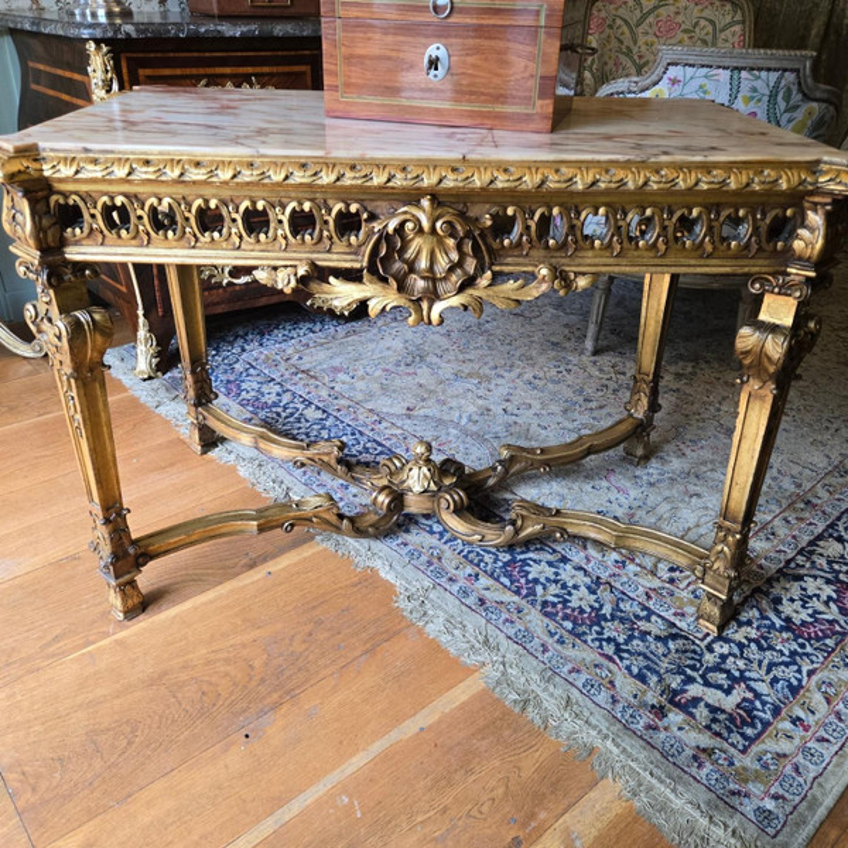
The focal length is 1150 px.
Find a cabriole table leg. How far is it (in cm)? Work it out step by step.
Position in the image: (755, 430)
Endpoints: (710, 631), (792, 274)
Span in pixels = √((792 - 710)² + (631 - 274)²) = 366 px
True span ≈ 59.8 cm
Depth = focal length · true span / span in pixels = 1150 · 59.8 / 366 = 187.9 cm
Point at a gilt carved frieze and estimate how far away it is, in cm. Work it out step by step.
Position in the image: (434, 175)
Endpoints: (16, 164), (847, 181)
Span in pixels = √((847 - 16)² + (181 - 164)²) = 831 px
True span ≈ 118.3 cm
Depth = focal length · true span / span in pixels = 1150 · 118.3 / 831 = 163.7 cm
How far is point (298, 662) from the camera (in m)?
1.958
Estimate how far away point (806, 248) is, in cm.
172.3
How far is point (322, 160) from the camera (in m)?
1.624
